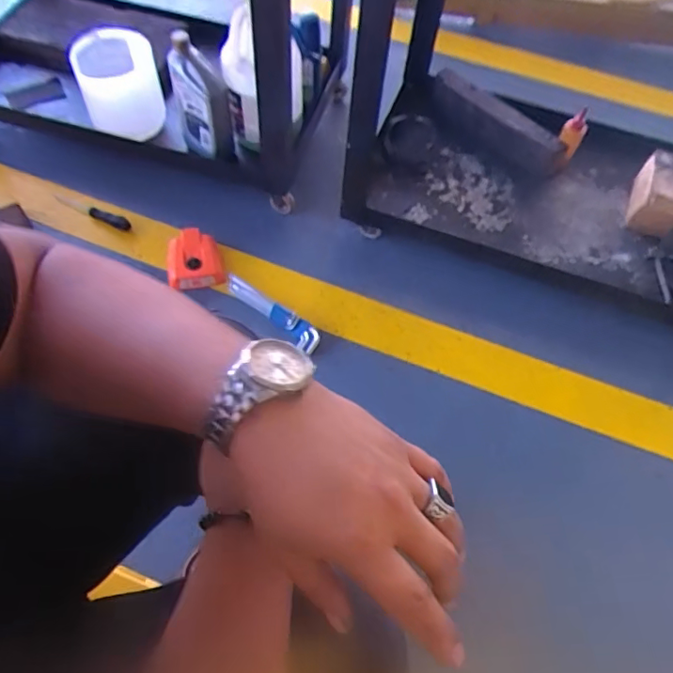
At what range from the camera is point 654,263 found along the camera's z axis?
3.484ft

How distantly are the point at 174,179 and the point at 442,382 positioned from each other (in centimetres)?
75.0

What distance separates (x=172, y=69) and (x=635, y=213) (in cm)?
97.2

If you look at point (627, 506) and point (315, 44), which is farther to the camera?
point (315, 44)

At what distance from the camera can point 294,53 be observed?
45.34 inches

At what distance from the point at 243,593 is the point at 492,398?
74.2 centimetres

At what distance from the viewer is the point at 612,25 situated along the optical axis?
1.49 metres

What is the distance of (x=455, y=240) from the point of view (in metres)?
1.09

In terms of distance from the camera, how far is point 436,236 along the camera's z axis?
110.5 centimetres

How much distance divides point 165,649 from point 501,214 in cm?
102.2

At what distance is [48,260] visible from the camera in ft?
1.27

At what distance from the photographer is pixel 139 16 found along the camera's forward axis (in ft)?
4.59

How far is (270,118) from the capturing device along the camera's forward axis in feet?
3.78

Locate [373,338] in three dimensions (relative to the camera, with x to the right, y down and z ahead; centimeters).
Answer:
(7.1, 0.5, 104.3)

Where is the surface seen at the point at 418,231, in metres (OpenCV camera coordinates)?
(0.169, -0.216, 1.114)

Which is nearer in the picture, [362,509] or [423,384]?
[362,509]

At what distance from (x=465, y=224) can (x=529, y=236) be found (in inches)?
5.09

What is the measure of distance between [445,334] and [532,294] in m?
0.19

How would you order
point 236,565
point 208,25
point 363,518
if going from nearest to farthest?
1. point 363,518
2. point 236,565
3. point 208,25

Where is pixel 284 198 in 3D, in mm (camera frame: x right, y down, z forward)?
(-113, -297, 1169)

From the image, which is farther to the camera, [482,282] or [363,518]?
[482,282]

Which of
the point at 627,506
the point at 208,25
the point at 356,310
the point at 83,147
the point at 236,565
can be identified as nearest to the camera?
the point at 236,565

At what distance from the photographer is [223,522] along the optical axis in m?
0.34
